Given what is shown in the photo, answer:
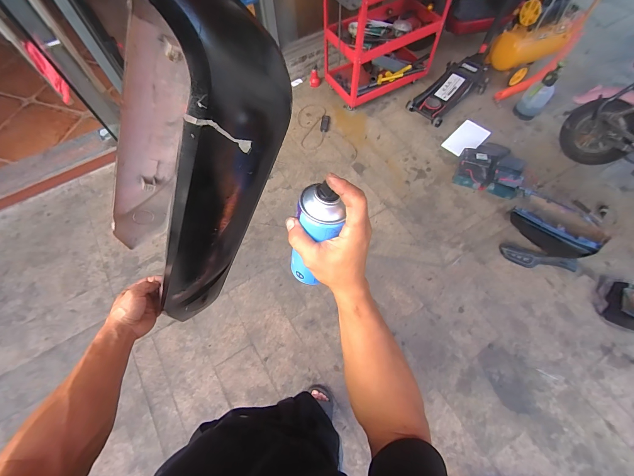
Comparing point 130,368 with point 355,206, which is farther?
point 130,368

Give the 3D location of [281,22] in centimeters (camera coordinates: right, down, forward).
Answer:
(-22.6, -136.5, 181.9)

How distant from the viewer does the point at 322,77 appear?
6.372ft

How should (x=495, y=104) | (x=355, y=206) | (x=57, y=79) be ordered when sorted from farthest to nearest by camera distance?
(x=495, y=104) → (x=57, y=79) → (x=355, y=206)

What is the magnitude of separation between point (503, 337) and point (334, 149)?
1305 mm

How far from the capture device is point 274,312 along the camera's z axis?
1.38 metres

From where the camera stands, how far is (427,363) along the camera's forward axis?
1.25 m

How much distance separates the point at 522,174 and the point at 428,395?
122.0 centimetres

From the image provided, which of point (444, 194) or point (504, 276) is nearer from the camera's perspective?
point (504, 276)

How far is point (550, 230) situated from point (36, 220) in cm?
261.8

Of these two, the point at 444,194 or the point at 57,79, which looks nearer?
the point at 57,79

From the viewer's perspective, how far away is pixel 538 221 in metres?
1.21

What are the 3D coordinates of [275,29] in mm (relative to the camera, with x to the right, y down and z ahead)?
(-252, -1250, 1728)

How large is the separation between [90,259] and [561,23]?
2.87 m

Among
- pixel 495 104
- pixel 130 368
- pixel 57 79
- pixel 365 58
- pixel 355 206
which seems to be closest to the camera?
pixel 355 206

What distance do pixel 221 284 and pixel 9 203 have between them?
6.288 ft

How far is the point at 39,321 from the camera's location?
136.5 cm

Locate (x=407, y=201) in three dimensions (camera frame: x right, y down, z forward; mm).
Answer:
(501, -199, 1585)

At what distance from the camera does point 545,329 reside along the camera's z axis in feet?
4.21

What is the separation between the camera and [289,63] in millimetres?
1937

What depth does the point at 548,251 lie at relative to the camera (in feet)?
4.23

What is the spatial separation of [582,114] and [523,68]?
1.819ft

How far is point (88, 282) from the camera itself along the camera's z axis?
1.46 m
